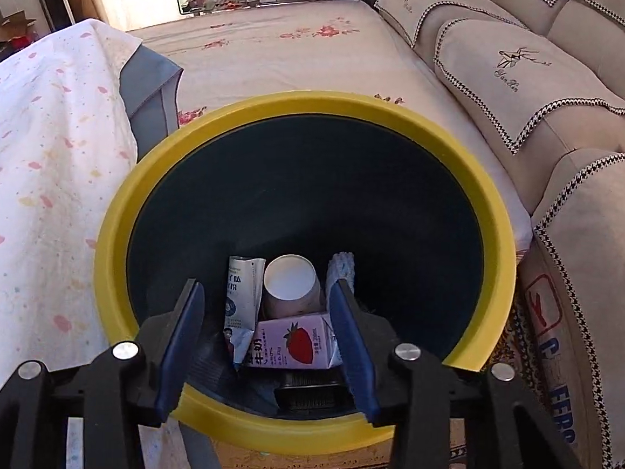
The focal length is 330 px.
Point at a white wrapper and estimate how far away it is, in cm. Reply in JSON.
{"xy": [241, 294], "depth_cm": 30.7}
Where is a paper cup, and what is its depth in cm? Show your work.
Location: (289, 280)
Opposite edges: (263, 290), (318, 280)
Size in pixels = √((318 − 263)² + (290 − 280)²) = 56 px
Actual size ≈ 5.6 cm
Distance from the camera = focal length × actual size ÷ size in pixels = 330 × 5.6 ÷ 56 = 33.0 cm
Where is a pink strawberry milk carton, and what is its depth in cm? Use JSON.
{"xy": [295, 342], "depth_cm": 27.9}
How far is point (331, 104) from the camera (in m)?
0.24
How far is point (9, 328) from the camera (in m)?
0.10
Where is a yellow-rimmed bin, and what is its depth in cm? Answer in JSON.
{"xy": [301, 107], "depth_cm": 24.3}
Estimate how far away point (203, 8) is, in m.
2.06
